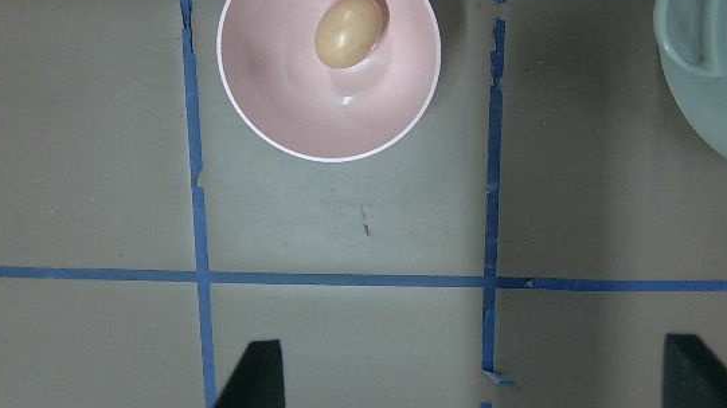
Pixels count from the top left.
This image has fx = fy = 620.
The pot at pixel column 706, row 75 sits 0.274 m from the gripper's fingertips.
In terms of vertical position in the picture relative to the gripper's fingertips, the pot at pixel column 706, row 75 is further up.
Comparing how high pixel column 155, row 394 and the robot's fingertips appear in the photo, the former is lower.
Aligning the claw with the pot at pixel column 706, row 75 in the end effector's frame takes 0.156 m to the right and 0.068 m up.
